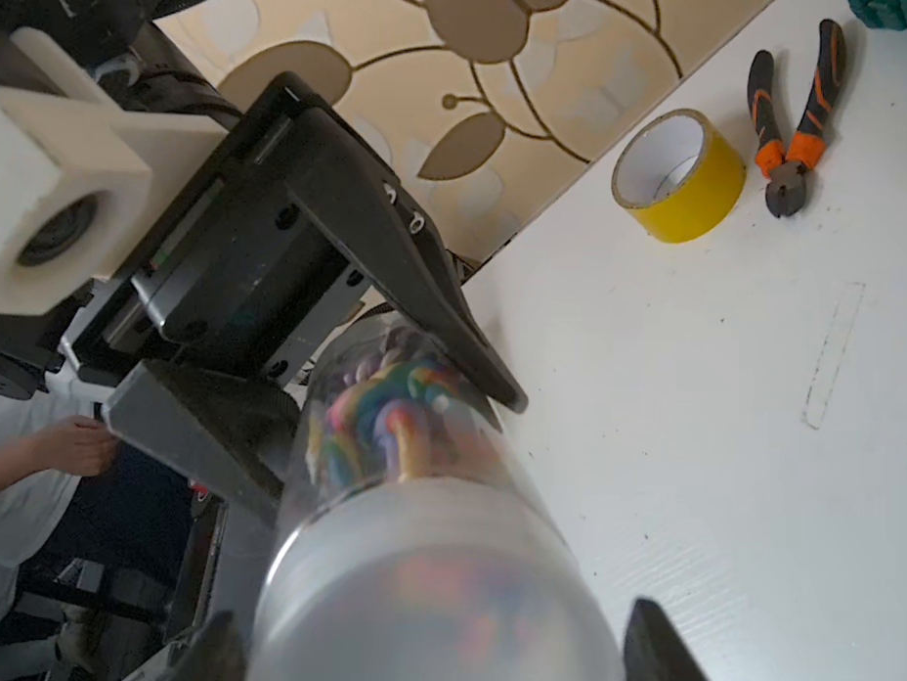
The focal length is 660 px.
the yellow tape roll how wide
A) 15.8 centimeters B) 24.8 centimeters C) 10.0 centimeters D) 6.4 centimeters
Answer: C) 10.0 centimeters
